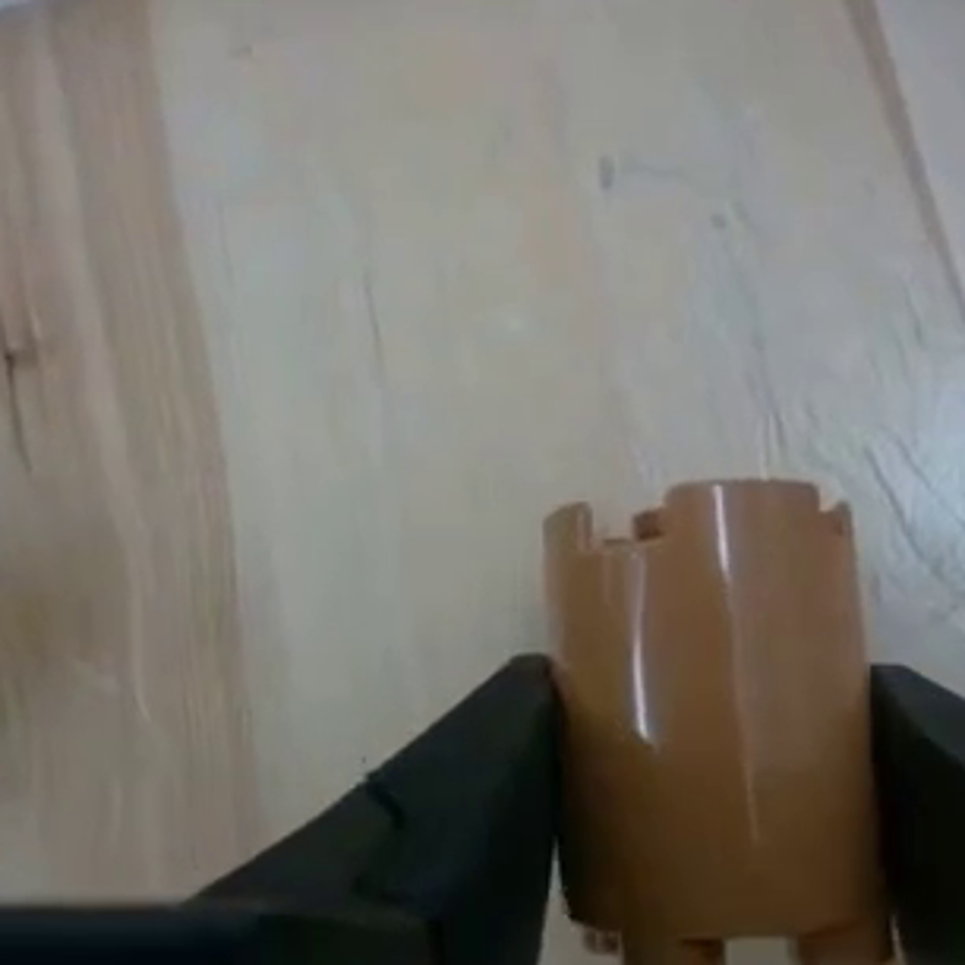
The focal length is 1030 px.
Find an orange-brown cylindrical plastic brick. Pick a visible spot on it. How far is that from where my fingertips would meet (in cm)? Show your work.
Where the fingertips would meet: at (717, 702), depth: about 10.9 cm
Orange-brown cylindrical plastic brick: at (704, 613), depth: about 9.1 cm
Forward = object depth - fingertip depth = 9.1 - 10.9 = -1.8 cm
Right of the fingertips: about -0.3 cm
Down from the fingertips: about -1.1 cm
Total distance = sqrt(forward^2 + right^2 + down^2) = sqrt((-1.8)^2 + (-0.3)^2 + (-1.1)^2) = 2.1 cm
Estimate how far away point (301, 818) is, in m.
0.121
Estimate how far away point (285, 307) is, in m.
0.132
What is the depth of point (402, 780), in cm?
7.6
